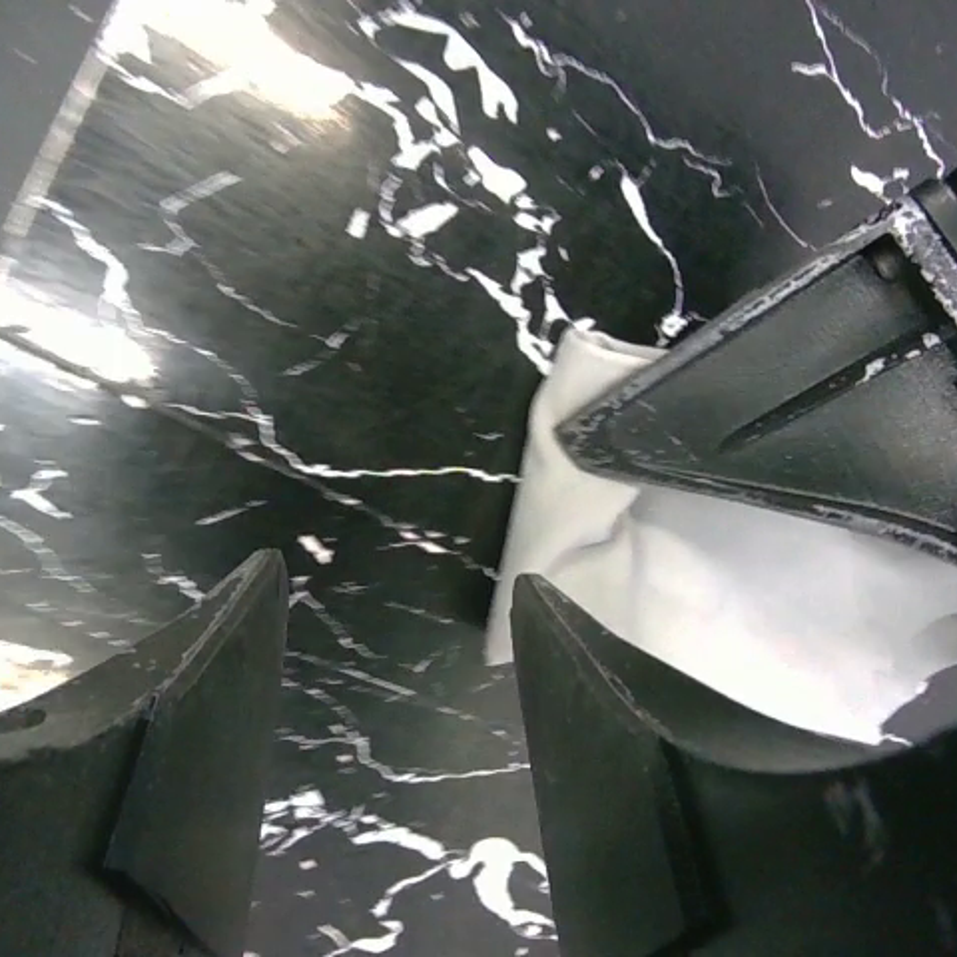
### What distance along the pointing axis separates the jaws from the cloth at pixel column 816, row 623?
Roughly 32 millimetres.

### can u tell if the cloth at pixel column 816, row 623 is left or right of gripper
Right.

